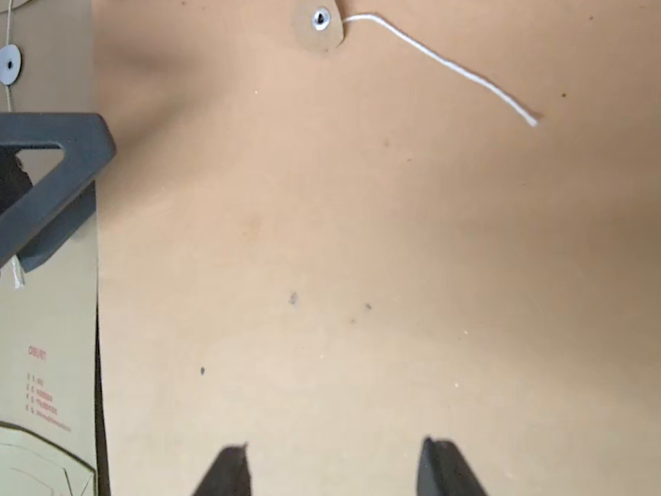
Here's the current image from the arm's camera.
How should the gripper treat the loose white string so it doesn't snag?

Keep the fingers clear of it

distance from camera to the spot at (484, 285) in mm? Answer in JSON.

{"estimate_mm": 162}

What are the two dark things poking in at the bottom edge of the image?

The gripper's finger tips

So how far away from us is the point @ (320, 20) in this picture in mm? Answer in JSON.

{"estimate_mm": 184}

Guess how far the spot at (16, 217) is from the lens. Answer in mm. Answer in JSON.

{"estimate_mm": 161}

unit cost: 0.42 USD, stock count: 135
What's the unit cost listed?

0.42 USD

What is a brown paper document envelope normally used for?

It holds and protects loose papers for storage or carrying.

